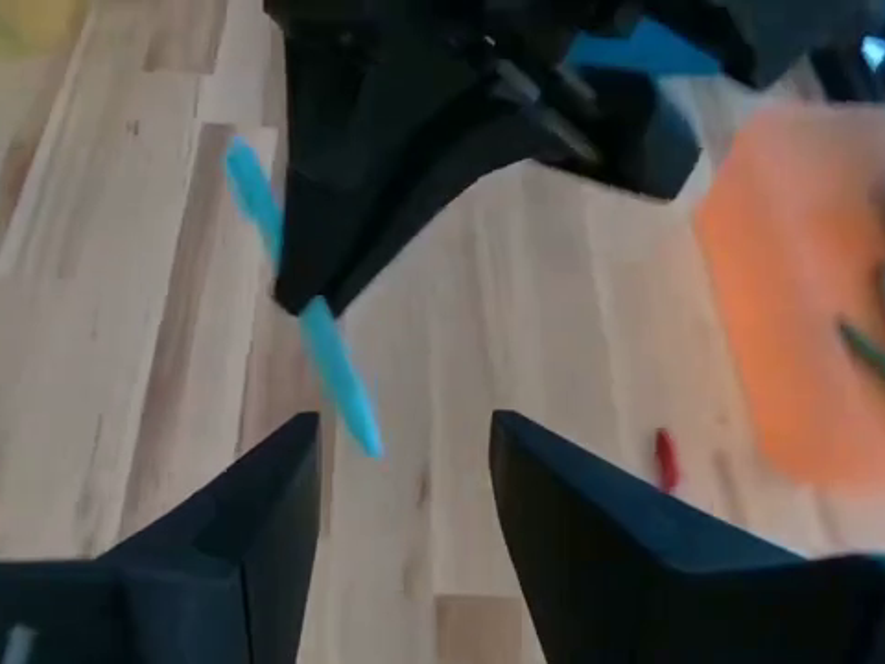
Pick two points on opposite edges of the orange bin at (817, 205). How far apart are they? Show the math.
Real size ≈ 18.6 cm
Opposite edges: (814, 107), (814, 482)
Apparent size = 482 − 107 = 375 px
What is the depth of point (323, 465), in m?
0.265
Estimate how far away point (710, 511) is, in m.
0.269
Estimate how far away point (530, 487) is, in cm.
8.7
